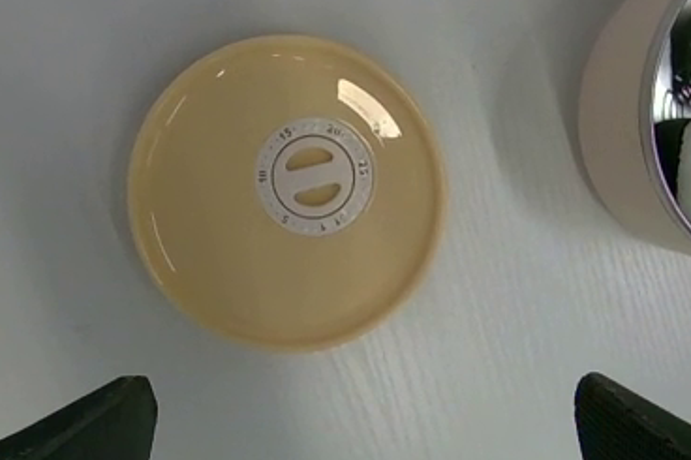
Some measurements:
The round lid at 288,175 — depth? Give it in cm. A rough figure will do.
27
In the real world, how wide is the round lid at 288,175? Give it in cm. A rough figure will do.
11
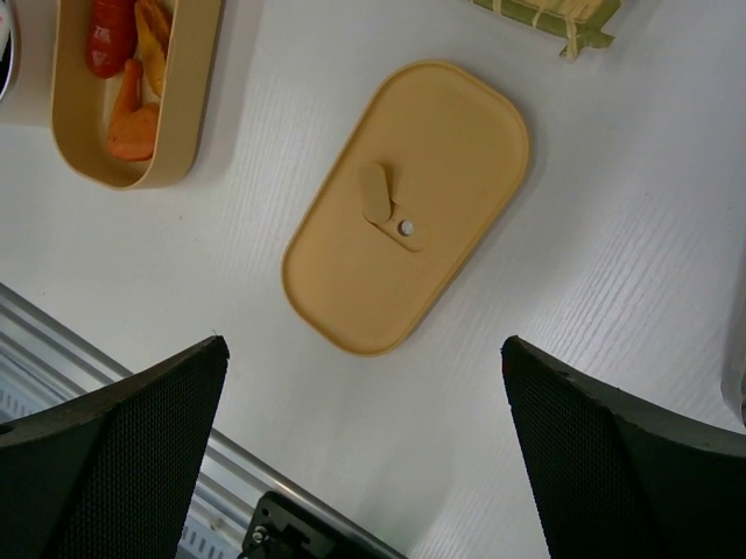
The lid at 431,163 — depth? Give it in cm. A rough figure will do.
27
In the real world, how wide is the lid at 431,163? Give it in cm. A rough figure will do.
10
